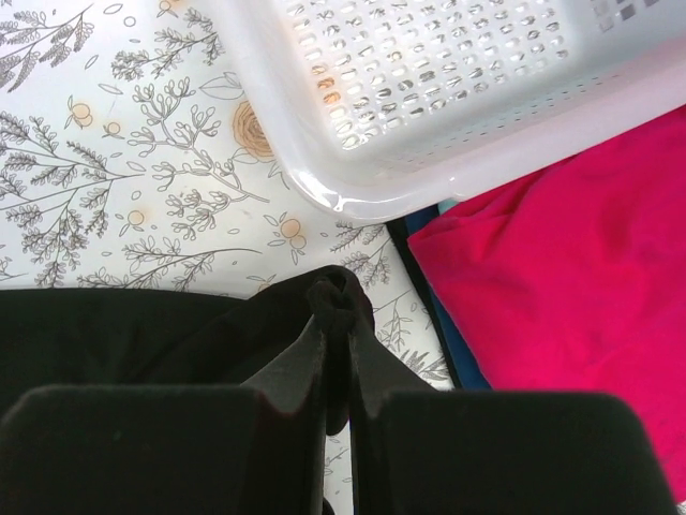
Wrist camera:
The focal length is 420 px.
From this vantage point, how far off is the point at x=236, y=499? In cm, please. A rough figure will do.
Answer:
3 centimeters
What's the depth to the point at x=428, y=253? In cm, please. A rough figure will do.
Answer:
23 centimeters
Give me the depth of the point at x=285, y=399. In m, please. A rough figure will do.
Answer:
0.07 meters
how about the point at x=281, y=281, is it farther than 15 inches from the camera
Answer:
No
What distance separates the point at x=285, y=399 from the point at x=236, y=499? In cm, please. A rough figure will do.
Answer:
4 centimeters
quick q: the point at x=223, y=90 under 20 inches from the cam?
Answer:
Yes
